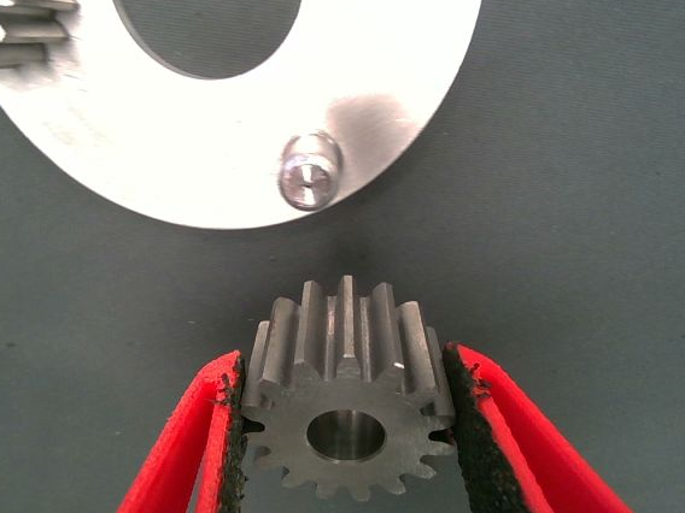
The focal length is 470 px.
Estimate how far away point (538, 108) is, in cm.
12.1
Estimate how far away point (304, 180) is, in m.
0.109
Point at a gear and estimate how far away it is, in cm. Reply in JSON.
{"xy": [349, 396], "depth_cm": 8.3}
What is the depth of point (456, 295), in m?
0.146
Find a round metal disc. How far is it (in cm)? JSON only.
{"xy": [182, 147], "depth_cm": 12.6}
